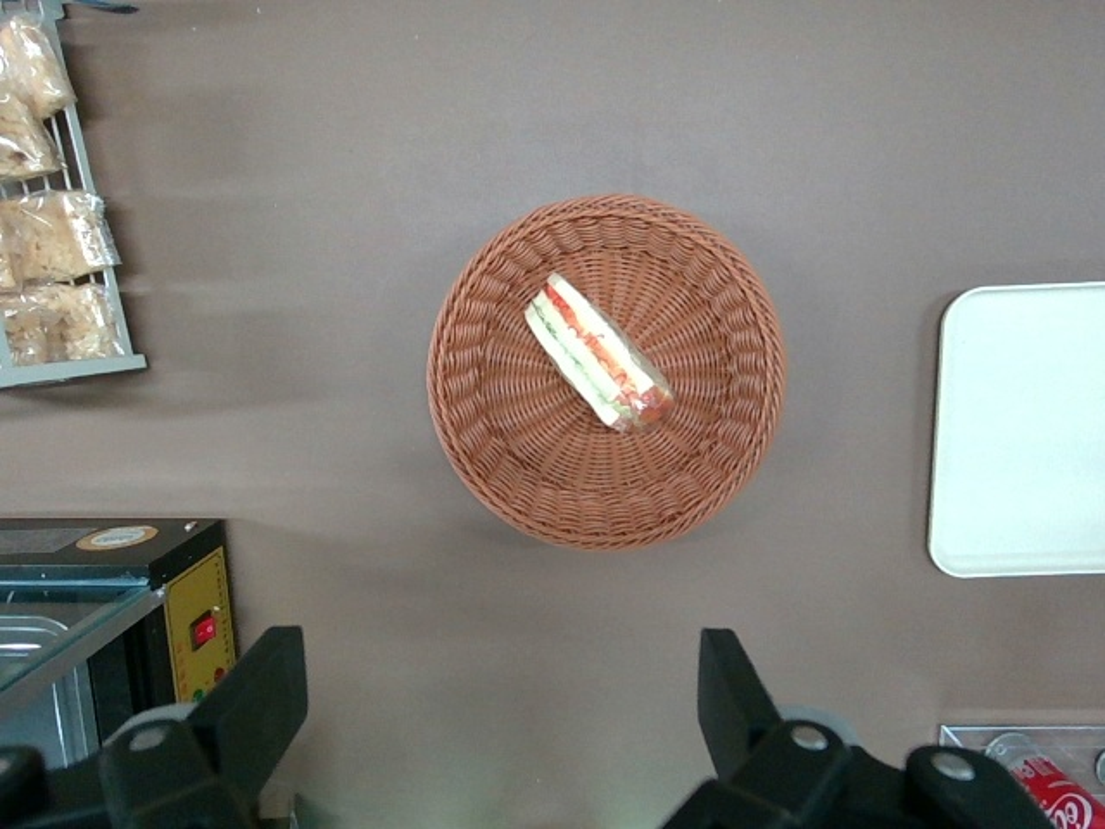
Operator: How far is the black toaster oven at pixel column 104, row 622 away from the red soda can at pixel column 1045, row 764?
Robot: about 0.820 metres
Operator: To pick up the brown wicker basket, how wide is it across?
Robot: about 0.291 metres
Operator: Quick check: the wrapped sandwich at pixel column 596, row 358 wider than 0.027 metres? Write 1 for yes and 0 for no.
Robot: 1
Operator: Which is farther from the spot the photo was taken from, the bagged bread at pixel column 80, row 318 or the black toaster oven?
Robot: the bagged bread
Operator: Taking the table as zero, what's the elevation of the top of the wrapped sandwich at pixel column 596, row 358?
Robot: about 0.132 metres
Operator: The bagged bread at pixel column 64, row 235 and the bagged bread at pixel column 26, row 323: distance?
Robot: about 0.080 metres
